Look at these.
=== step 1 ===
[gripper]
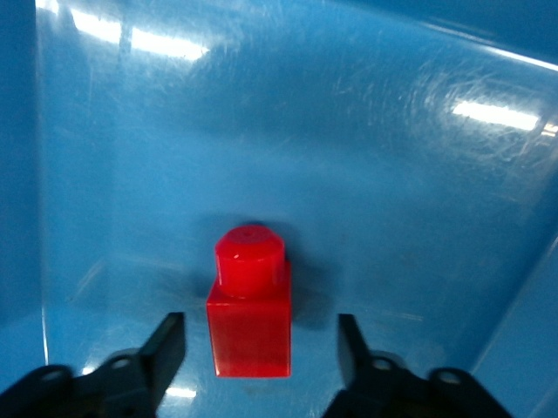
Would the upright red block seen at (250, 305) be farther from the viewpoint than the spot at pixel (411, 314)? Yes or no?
No.
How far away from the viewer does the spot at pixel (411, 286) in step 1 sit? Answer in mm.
156 millimetres.
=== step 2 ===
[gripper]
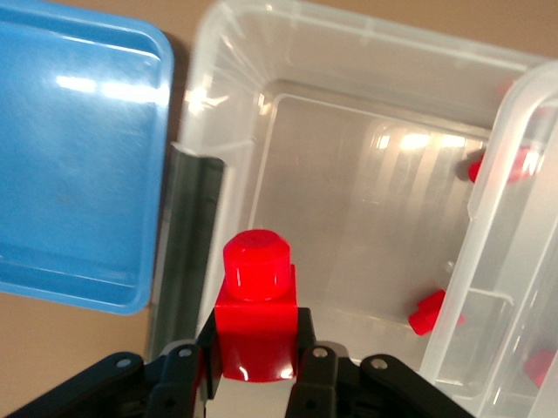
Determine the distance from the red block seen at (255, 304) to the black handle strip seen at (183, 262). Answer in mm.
124 millimetres.
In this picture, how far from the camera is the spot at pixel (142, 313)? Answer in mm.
440 millimetres.
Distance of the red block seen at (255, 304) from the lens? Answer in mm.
127 millimetres.
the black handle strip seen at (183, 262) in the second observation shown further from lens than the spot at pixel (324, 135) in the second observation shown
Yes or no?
No.
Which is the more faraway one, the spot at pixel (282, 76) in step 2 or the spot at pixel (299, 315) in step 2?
The spot at pixel (282, 76) in step 2.
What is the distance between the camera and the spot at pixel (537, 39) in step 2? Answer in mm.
347 millimetres.
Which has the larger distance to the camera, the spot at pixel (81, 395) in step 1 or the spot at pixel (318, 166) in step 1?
The spot at pixel (318, 166) in step 1.
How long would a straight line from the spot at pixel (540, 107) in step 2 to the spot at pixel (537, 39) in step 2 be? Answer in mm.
202 millimetres.
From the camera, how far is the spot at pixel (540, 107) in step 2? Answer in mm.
212 millimetres.
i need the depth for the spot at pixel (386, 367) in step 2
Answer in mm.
107 millimetres.
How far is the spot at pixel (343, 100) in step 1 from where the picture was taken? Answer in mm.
125 millimetres.
